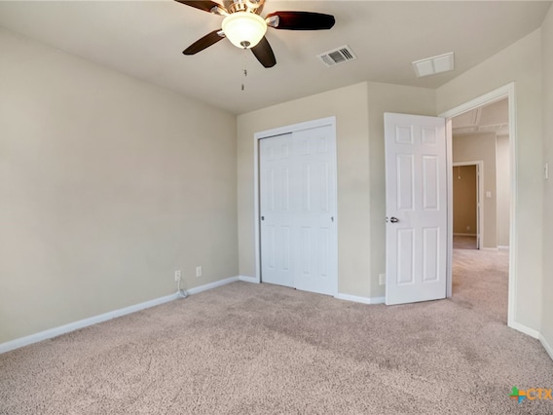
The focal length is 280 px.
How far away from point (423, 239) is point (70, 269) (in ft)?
11.7

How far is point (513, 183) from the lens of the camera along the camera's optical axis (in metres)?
2.38

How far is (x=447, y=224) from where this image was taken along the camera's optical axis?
10.6 ft

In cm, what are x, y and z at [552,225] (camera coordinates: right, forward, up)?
(195, 196, -13)

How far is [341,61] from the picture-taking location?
270 centimetres

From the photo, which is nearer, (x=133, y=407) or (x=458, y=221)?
(x=133, y=407)

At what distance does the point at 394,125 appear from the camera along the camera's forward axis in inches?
121

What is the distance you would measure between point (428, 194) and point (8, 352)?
410 cm

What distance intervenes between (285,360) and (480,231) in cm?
646

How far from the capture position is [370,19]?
6.87ft

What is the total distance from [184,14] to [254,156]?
7.29 ft

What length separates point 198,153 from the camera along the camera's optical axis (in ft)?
12.2

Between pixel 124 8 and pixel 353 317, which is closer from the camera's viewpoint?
pixel 124 8

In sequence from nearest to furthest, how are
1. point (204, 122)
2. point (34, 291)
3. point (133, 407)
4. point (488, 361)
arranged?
point (133, 407), point (488, 361), point (34, 291), point (204, 122)

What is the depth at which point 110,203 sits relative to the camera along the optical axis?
285cm

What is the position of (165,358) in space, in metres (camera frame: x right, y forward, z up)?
(-0.82, 2.08, -1.10)

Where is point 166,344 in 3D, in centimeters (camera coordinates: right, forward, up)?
(-88, 229, -111)

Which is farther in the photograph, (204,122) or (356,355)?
(204,122)

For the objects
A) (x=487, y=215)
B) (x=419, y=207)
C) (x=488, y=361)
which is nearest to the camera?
(x=488, y=361)

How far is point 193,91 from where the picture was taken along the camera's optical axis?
11.2 feet

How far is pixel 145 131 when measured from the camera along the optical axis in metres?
3.15

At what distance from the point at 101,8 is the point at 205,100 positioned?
5.78ft

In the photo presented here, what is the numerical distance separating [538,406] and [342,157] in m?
2.57
